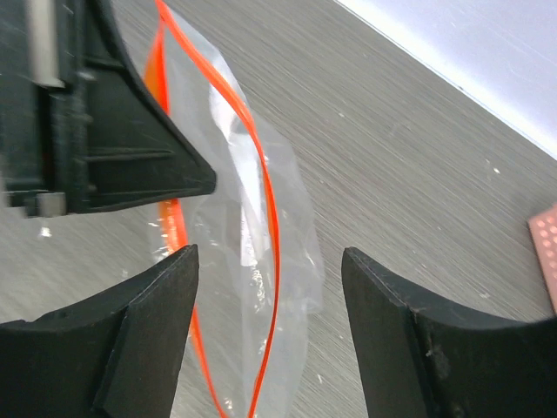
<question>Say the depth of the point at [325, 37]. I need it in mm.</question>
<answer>Roughly 575 millimeters.</answer>
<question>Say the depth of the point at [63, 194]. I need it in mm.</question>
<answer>Roughly 129 millimeters.</answer>
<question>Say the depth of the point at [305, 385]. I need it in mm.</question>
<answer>Roughly 357 millimeters.</answer>
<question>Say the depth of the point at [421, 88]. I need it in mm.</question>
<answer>Roughly 571 millimeters.</answer>
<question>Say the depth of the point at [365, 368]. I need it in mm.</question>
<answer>Roughly 113 millimeters.</answer>
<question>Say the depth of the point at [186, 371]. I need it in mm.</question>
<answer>Roughly 340 millimeters.</answer>
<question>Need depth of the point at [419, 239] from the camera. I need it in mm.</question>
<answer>Roughly 454 millimeters.</answer>
